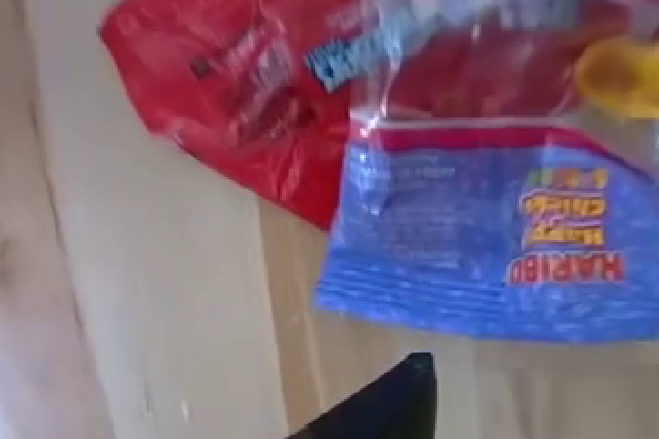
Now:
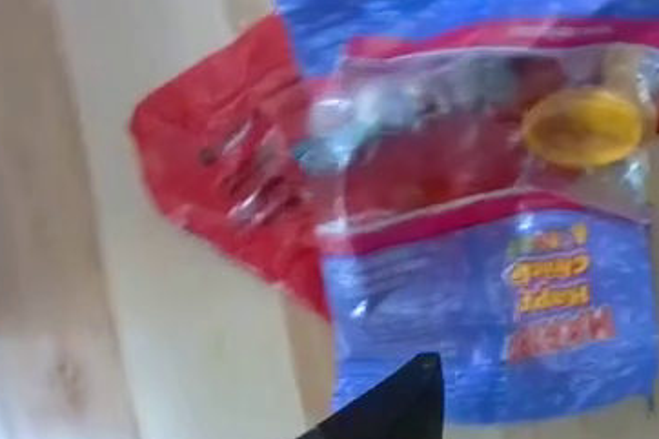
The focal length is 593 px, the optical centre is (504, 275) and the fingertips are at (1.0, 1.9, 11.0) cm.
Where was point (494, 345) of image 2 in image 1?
[497, 265]
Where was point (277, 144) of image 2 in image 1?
[283, 55]
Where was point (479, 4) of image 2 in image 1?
out of view
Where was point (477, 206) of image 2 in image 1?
[510, 129]
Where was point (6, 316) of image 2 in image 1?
out of view
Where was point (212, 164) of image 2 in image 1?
[204, 74]
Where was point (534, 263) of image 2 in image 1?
[552, 196]
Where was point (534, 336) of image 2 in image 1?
[542, 265]
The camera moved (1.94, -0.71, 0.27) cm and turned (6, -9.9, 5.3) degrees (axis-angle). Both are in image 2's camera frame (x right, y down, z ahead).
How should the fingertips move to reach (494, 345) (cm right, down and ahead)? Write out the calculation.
In image 1: (497, 265)
Lens distortion: small
Without the rotation = (497, 265) rotated by (-6, 9.9, -5.3) degrees = (602, 323)
Parallax in x = 602 - 494 = 108 px
Pixels from centre = 602 - 504 = 98 px
Depth = (focal length * move right - pixels from centre * move ahead) / parallax = (593 * 1.94 - 98 * 0.27) / 108 = (1150.42 - 26.46) / 108 = 1123.96 / 108 = 10.4 cm
Right of the camera = (x - centre x) * depth / focal length = (494 - 504) * 10.4 / 593 = -0.2 cm
Down from the camera = (y - centre y) * depth / focal length = (345 - 275) * 10.4 / 593 = 1.2 cm
From the fingertips = (right, down, depth) - fingertips = (-0.2, 1.2, 10.4) - (1.0, 1.9, 11.0) = (-1.2, -0.7, -0.6) cm
Between the fingers? yes
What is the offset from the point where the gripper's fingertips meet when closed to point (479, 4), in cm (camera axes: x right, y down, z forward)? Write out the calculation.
In image 1: out of view, so can't triangulate
Depth by eye ≈ 9.2 cm
Right of the camera = (x - centre x) * depth / focal length = (479 - 504) * 9.2 / 593 = -0.4 cm
Down from the camera = (y - centre y) * depth / focal length = (4 - 275) * 9.2 / 593 = -4.2 cm
From the fingertips = (right, down, depth) - fingertips = (-0.4, -4.2, 9.2) - (1.0, 1.9, 11.0) = (-1.4, -6.1, -1.8) cm
Between the fingers? no
